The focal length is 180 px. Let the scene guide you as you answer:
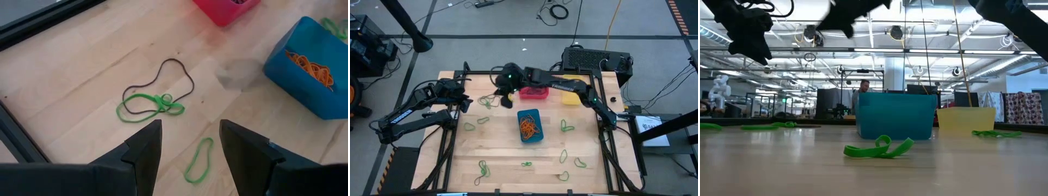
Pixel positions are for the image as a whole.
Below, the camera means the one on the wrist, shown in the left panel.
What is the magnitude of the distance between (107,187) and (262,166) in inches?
2.12

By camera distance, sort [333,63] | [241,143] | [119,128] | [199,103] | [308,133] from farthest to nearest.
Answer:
1. [333,63]
2. [308,133]
3. [199,103]
4. [119,128]
5. [241,143]

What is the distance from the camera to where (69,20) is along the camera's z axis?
302 mm

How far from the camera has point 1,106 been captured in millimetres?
234

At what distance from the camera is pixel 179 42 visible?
0.336 meters

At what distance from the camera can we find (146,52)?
315 mm

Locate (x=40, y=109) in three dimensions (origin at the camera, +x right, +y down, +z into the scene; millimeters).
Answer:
(-194, 14, 252)

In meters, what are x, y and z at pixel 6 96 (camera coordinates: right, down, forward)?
(-0.240, -0.004, 0.248)

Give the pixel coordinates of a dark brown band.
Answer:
[162, 76]

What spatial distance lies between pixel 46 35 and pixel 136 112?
0.195m

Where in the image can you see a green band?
(147, 106)

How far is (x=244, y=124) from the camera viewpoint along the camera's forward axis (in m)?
0.312

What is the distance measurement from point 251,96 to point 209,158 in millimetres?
142

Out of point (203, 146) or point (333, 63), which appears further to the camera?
point (333, 63)

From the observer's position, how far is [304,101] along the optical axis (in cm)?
34.2

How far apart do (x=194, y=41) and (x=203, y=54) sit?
0.033m

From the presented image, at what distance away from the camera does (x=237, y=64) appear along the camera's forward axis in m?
0.349

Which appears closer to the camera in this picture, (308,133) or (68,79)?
(68,79)

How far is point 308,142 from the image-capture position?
32.8 centimetres
